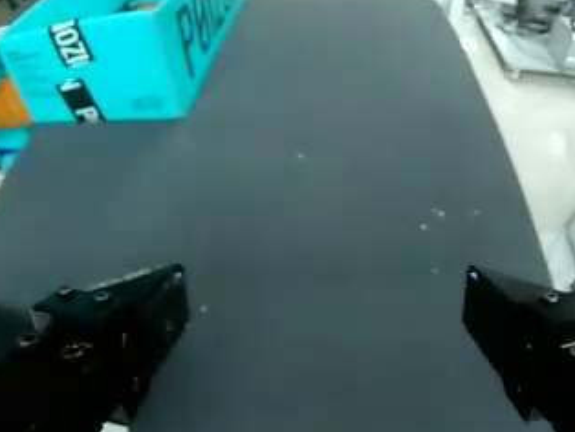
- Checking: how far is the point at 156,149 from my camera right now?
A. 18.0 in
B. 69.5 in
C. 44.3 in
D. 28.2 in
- A. 18.0 in
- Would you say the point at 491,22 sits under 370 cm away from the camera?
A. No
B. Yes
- B. Yes
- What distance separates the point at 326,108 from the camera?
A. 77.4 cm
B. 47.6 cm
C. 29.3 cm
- B. 47.6 cm
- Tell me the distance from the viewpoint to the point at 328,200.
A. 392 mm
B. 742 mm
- A. 392 mm
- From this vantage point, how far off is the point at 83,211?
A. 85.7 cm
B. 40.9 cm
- B. 40.9 cm
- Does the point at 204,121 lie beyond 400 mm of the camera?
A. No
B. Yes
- B. Yes
